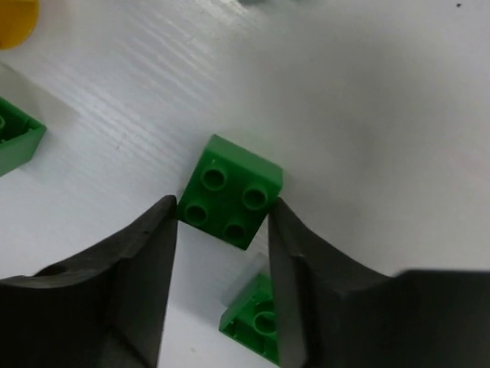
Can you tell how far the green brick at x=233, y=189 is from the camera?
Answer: 13.0 centimetres
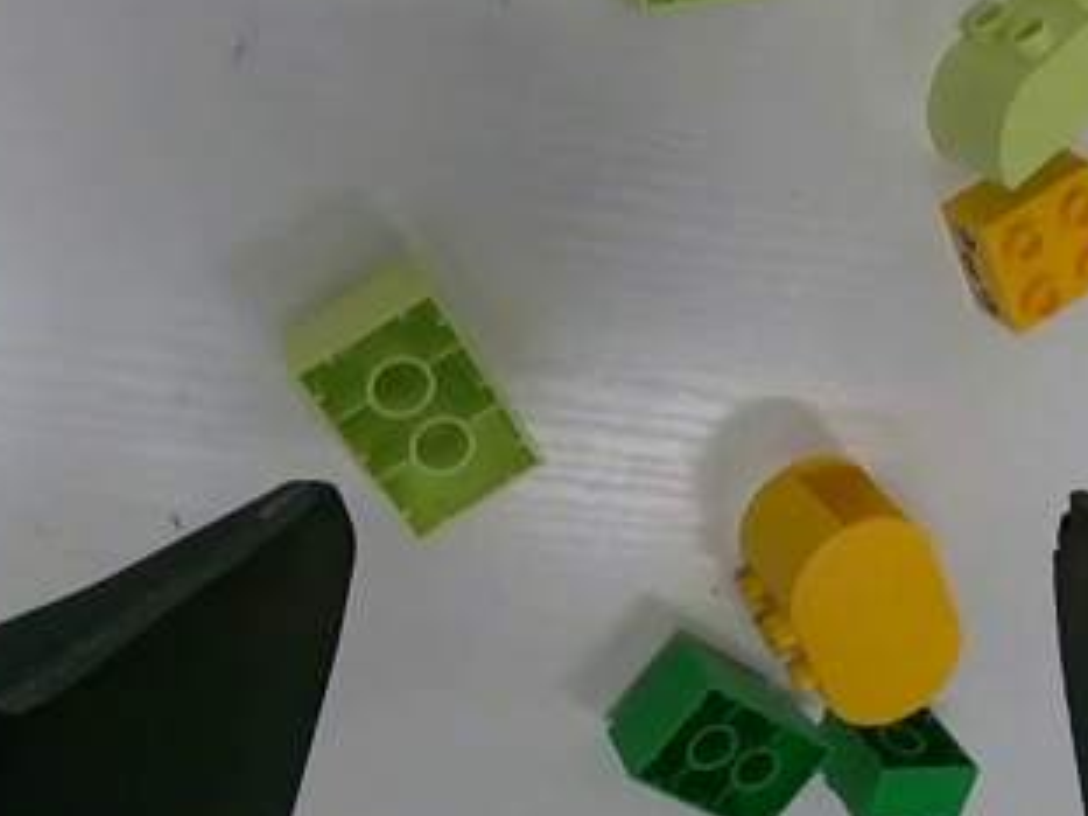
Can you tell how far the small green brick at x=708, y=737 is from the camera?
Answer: 33.9 centimetres
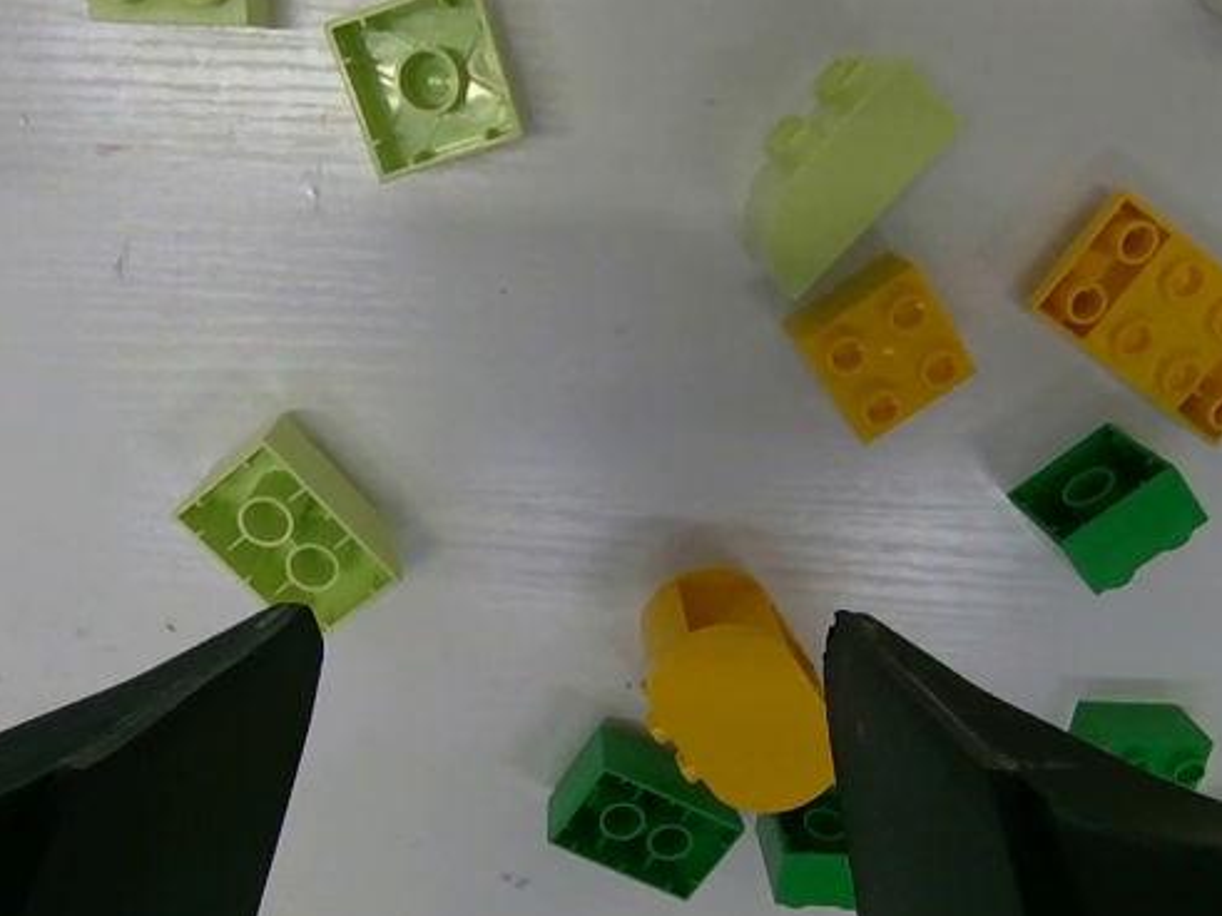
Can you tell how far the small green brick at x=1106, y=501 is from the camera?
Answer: 23.7 centimetres
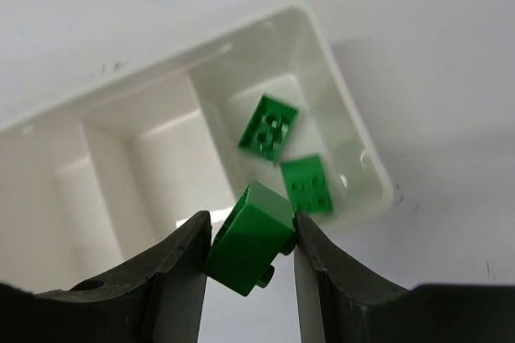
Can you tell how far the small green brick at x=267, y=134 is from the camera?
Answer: 28.9 centimetres
